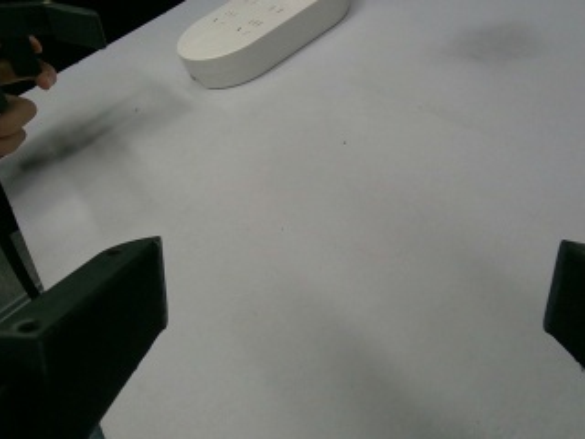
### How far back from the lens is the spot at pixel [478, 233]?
Depth: 0.196m.

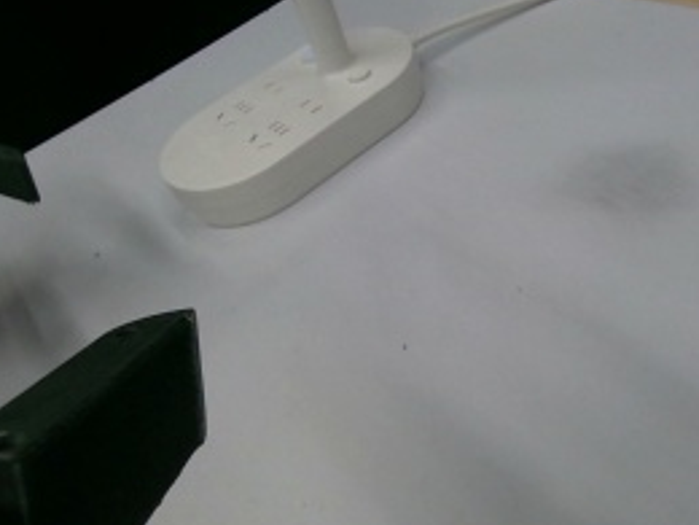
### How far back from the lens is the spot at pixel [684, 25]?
Depth: 0.350m.

